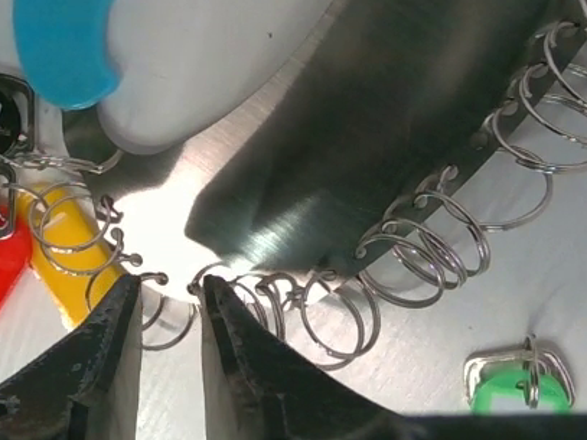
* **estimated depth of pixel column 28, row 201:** 169 mm
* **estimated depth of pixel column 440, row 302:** 167 mm
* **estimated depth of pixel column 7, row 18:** 155 mm
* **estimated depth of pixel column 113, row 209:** 168 mm
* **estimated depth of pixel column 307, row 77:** 152 mm
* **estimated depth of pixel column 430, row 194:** 156 mm
